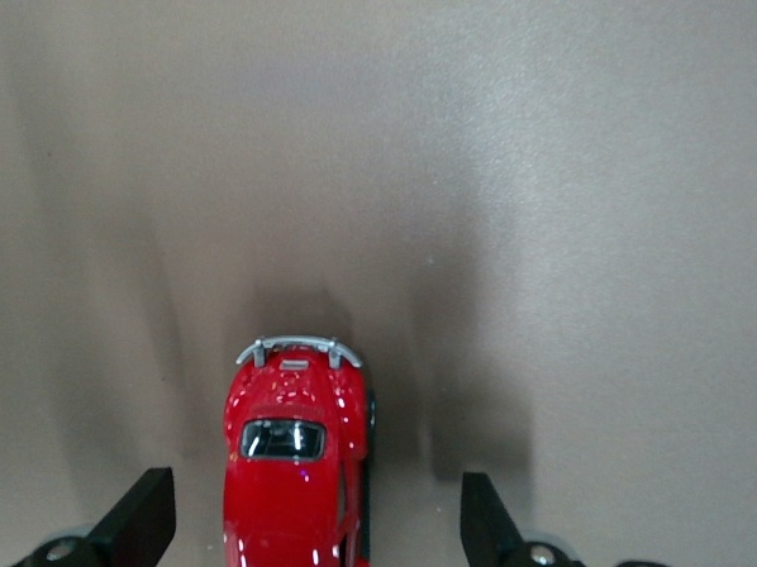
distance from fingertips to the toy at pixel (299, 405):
4.5 cm
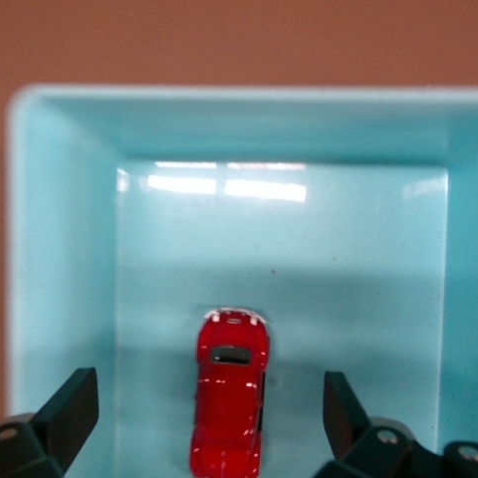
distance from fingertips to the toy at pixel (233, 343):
7.1 cm
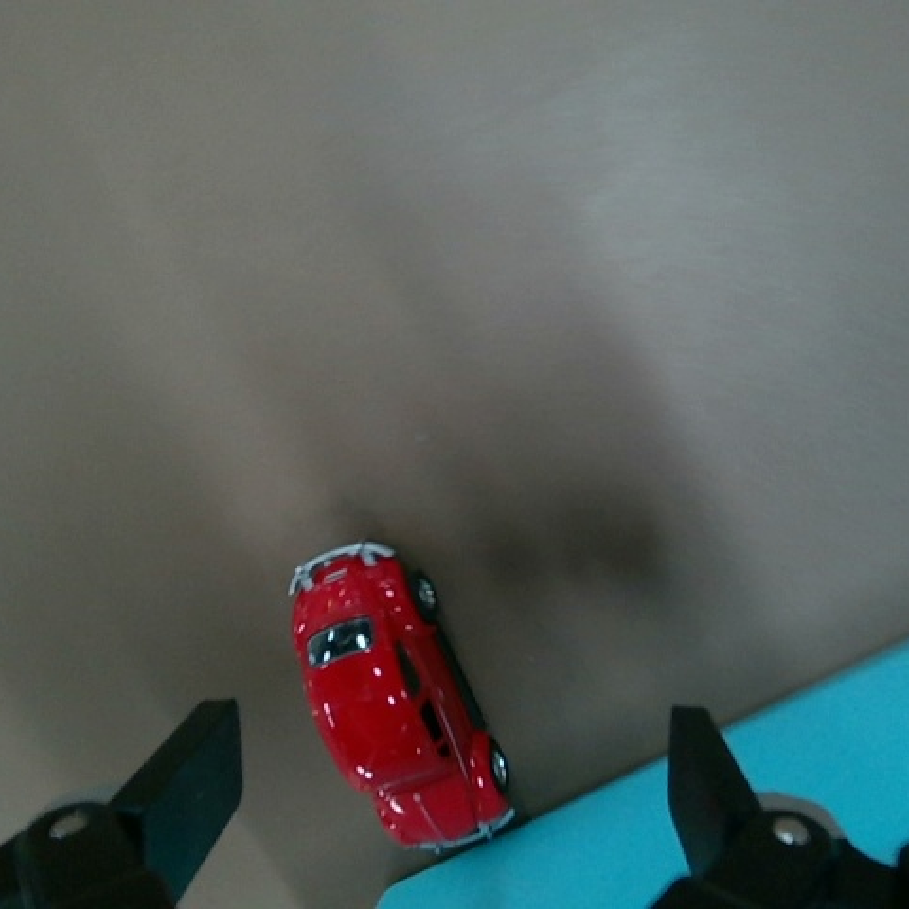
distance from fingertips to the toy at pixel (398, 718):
6.9 cm
